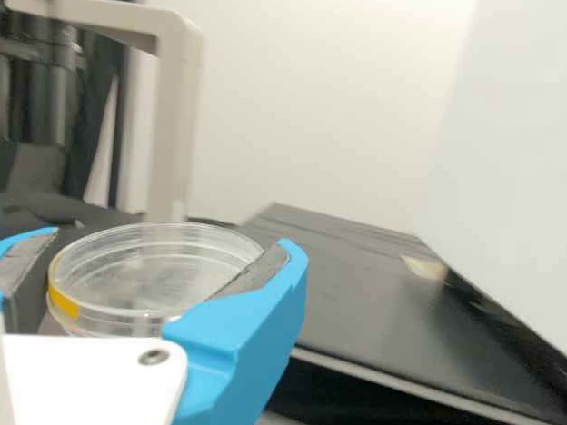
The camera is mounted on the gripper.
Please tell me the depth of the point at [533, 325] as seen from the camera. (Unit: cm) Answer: Seen from the camera, the point at [533, 325] lies at a depth of 33.2 centimeters.
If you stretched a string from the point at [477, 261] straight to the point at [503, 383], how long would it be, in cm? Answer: The Euclidean distance from the point at [477, 261] to the point at [503, 383] measures 14.1 centimeters.
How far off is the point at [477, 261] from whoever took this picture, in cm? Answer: The point at [477, 261] sits 43.6 centimeters from the camera.
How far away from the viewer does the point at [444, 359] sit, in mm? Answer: From the lens, the point at [444, 359] is about 349 millimeters away.
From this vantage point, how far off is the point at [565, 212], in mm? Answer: From the viewpoint of this photo, the point at [565, 212] is 318 millimeters away.
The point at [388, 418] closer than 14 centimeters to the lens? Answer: No.
